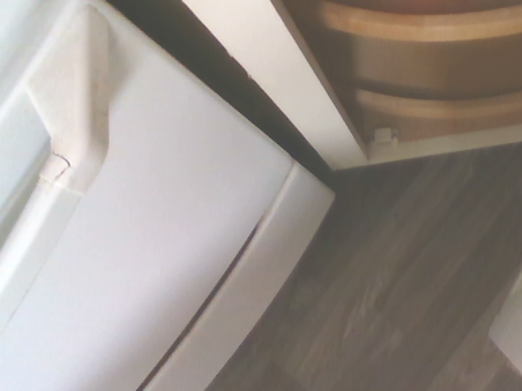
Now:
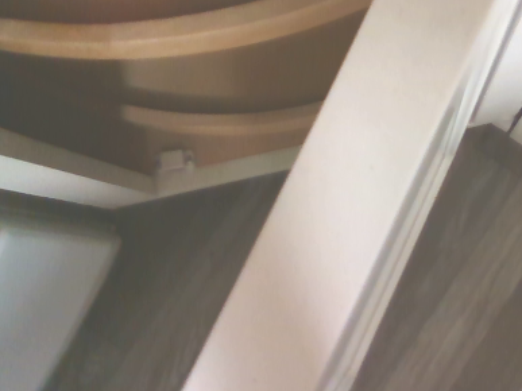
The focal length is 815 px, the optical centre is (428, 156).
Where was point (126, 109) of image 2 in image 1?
[359, 92]
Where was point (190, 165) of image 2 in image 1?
[395, 140]
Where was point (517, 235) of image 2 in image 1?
out of view
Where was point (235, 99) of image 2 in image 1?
[437, 90]
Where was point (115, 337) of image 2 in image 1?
[319, 275]
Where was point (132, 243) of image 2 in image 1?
[336, 202]
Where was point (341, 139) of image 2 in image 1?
out of view
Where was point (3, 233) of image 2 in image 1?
[296, 166]
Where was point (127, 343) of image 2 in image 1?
[328, 279]
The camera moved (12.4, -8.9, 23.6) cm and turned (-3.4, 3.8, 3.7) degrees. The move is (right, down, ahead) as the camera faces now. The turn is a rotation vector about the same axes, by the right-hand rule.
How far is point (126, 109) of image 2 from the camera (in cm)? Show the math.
Same point in image 1: (359, 92)
Lens distortion: small
Corrected for the turn = (359, 92) rotated by (3.4, -3.8, -3.7) degrees = (298, 49)
Parallax in x = 298 - 126 = 172 px
Pixels from centre = 298 - 428 = -130 px
Depth = (focal length * move right - pixels from centre * move ahead) / parallax = (815 * 12.4 - (-130) * 23.6) / 172 = (10106 - (-3068)) / 172 = 13174 / 172 = 76.6 cm
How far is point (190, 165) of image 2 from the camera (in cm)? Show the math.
Same point in image 1: (395, 140)
Lens distortion: small
Corrected for the turn = (395, 140) rotated by (3.4, -3.8, -3.7) degrees = (338, 95)
Parallax in x = 338 - 190 = 148 px
Pixels from centre = 338 - 428 = -90 px
Depth = (focal length * move right - pixels from centre * move ahead) / parallax = (815 * 12.4 - (-90) * 23.6) / 148 = (10106 - (-2124)) / 148 = 12230 / 148 = 82.6 cm
